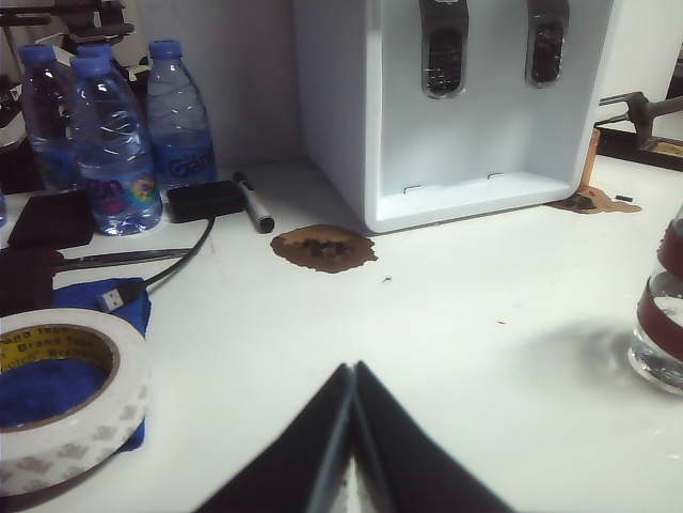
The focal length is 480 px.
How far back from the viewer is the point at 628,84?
73.7 cm

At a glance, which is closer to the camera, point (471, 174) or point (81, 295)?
point (81, 295)

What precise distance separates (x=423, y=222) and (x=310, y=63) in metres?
0.224

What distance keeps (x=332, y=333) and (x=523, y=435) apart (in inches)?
5.59

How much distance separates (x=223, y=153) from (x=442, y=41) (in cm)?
34.2

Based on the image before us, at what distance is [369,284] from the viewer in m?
0.402

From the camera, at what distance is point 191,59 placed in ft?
1.872

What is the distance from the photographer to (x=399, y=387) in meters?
0.311

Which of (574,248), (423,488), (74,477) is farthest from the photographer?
(574,248)

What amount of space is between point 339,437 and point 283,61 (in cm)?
58.2

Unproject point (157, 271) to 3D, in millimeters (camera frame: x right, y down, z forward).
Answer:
(-170, 12, 427)

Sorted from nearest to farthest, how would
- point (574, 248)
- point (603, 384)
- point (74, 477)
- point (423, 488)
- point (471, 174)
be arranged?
point (423, 488) < point (74, 477) < point (603, 384) < point (574, 248) < point (471, 174)

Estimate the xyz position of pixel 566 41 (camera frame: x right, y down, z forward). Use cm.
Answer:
(20.2, -20.3, 45.7)

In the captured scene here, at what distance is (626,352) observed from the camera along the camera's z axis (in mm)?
333

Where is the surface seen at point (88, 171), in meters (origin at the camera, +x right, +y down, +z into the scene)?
(-0.245, -0.081, 0.455)

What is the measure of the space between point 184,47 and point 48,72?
0.144m

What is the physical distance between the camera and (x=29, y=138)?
0.539 m

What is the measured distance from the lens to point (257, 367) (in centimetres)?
32.8

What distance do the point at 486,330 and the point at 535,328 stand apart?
0.036m

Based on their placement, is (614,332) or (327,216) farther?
(327,216)

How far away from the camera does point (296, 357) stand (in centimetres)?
33.5

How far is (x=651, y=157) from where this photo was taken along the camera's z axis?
23.97 inches

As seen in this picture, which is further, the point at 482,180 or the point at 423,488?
the point at 482,180
